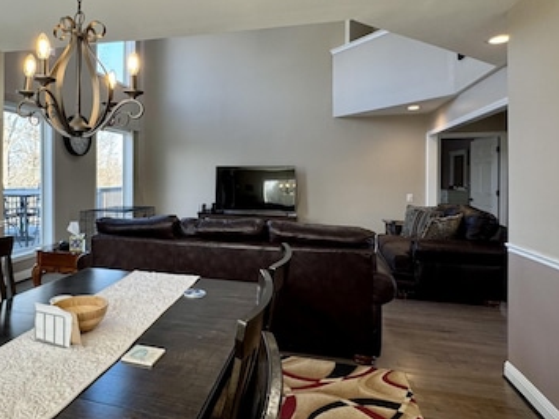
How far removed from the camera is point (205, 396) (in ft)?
3.62

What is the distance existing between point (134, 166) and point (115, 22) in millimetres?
4494

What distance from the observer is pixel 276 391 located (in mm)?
709

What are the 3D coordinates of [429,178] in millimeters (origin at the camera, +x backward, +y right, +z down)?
(-6811, 2166, -507)

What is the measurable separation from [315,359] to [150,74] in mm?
6050

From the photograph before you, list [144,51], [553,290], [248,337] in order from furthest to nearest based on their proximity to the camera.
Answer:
[144,51] > [553,290] > [248,337]

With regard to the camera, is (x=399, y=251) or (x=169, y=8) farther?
(x=399, y=251)

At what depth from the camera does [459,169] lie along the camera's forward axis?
26.0 feet

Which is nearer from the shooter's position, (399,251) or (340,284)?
(340,284)

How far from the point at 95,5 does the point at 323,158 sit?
4967 mm

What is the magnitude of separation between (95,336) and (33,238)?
3.91 metres

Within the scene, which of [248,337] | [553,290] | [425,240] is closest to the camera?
[248,337]

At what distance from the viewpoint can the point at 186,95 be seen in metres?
7.17

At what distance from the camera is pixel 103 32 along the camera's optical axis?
1711 mm

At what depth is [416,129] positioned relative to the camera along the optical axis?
270 inches

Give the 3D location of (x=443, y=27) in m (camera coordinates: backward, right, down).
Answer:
(-3.16, 1.13, -1.33)

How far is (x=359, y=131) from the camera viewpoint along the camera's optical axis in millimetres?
6956

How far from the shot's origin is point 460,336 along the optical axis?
3.79m

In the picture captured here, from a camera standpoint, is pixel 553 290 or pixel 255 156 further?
pixel 255 156

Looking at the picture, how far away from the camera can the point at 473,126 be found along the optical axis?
604cm

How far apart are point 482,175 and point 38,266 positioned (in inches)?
270

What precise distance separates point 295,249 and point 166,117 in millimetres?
5189

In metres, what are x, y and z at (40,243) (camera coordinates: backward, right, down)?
(-4.58, -2.94, 0.42)
